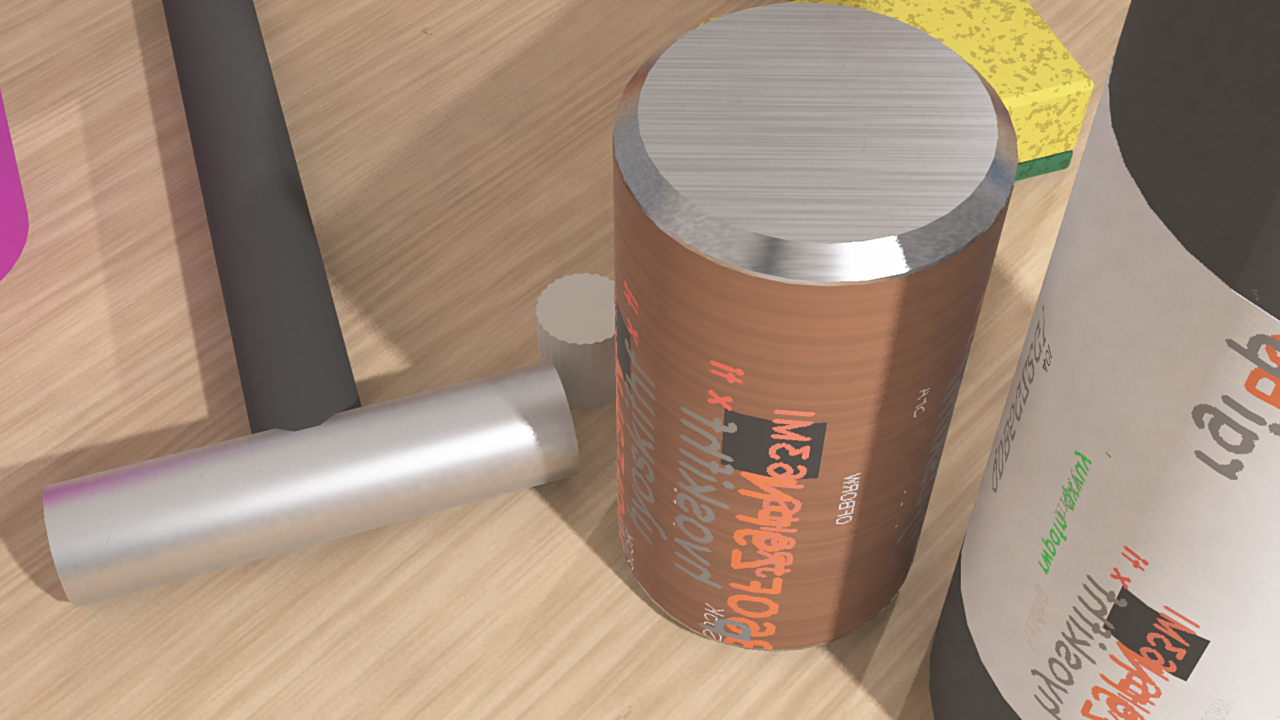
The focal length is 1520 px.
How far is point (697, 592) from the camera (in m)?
0.305
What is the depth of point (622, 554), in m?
0.335
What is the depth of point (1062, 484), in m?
0.226
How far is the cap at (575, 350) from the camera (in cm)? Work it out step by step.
Physical size ~ 3.2 cm
Opposite edges: (575, 274), (576, 408)
Apparent size = sqrt((576 - 575)**2 + (408 - 274)**2) = 134 px
Distance = focal length * physical size / apparent size = 1520 * 3.2 / 134 = 36.3 cm
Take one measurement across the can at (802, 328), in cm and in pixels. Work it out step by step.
Physical size ~ 6.3 cm
Opposite edges: (614, 278), (963, 371)
Apparent size = sqrt((963 - 614)**2 + (371 - 278)**2) = 361 px
